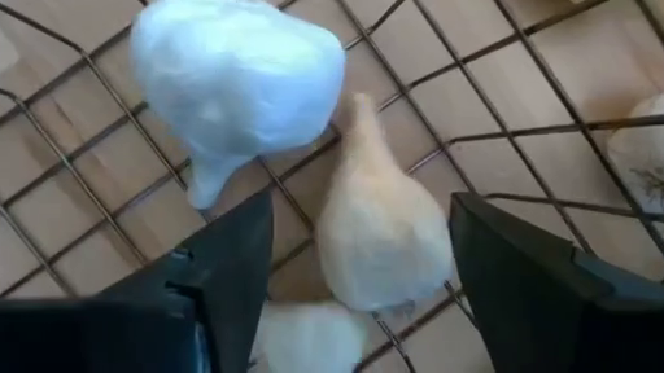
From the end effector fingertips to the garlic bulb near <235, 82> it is 4.7cm.
